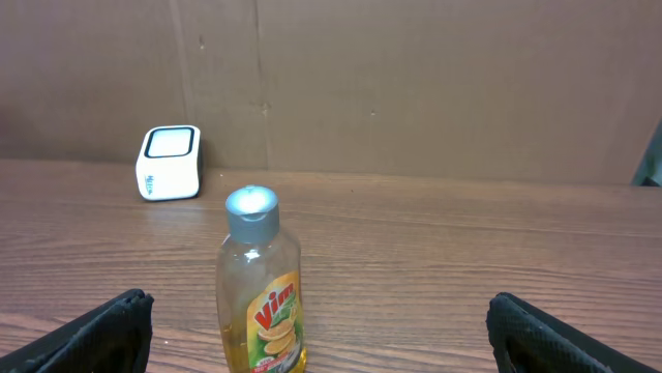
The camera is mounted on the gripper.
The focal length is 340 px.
tcp to the bottle @ x=262, y=290 along the approach axis, how far 8.9 centimeters
L/R offset to the bottle @ x=262, y=290 from the tips? left by 4.1 centimeters
